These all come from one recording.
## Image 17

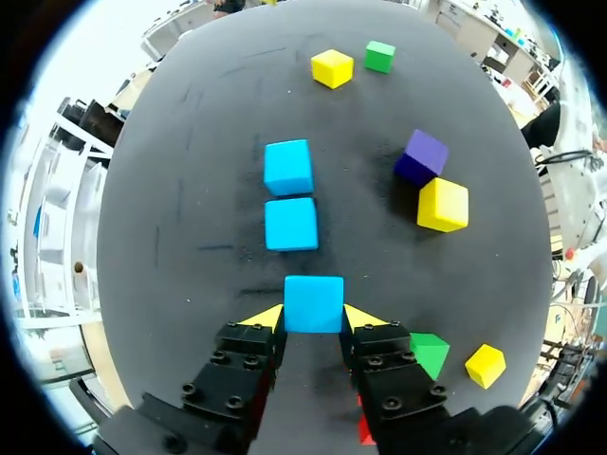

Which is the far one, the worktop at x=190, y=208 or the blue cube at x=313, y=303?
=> The worktop
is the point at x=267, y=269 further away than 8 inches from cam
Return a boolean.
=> False
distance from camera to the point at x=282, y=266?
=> 5.8 inches
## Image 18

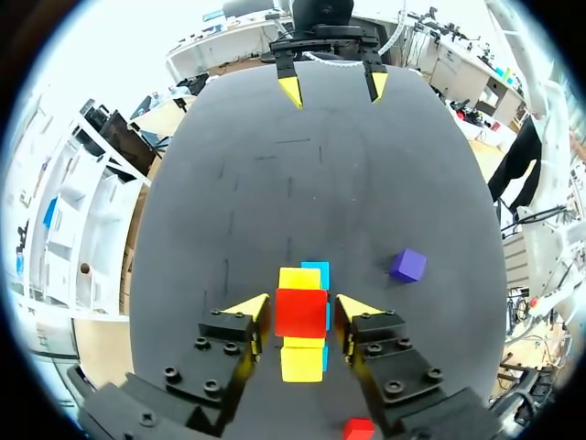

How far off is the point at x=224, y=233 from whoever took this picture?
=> 10.1 inches
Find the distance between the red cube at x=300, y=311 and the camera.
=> 4.3 inches
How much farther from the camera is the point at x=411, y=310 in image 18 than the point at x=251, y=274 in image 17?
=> 2.0 inches
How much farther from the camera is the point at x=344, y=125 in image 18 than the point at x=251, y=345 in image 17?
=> 9.4 inches
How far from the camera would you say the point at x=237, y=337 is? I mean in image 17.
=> 2.7 inches
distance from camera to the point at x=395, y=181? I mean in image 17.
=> 5.9 inches
